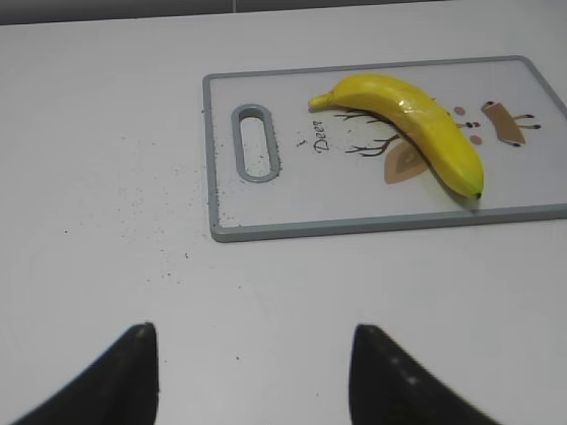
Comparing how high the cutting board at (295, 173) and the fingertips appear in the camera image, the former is higher.
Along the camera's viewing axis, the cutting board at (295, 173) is 46 cm out.
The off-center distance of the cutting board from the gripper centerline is 4 cm right.
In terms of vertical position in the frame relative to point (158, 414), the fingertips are further up.
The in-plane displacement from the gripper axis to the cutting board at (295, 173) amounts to 4 cm right and 4 cm down.
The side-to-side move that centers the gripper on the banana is 14 cm right.
